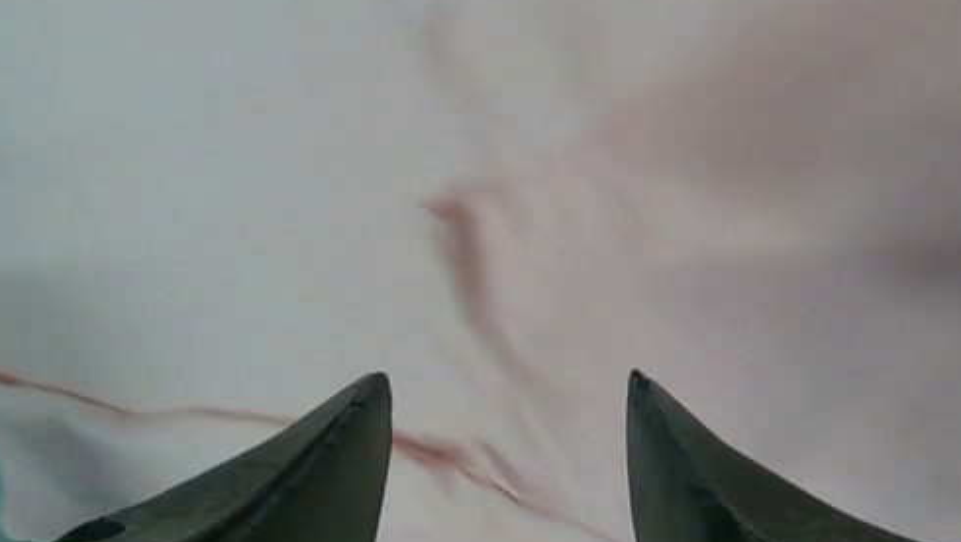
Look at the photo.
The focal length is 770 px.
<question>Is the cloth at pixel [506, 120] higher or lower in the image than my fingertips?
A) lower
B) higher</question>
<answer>B</answer>
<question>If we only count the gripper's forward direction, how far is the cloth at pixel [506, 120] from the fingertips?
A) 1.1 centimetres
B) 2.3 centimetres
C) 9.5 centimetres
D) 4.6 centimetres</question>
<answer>C</answer>
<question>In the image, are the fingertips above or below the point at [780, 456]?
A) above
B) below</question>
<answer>A</answer>
